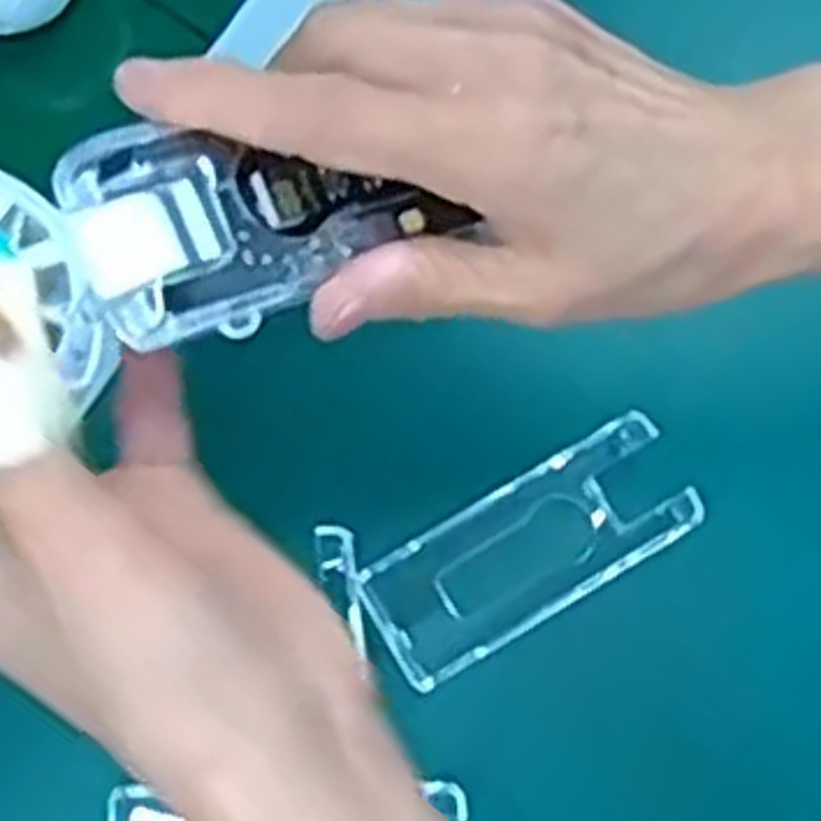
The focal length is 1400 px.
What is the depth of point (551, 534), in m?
0.451
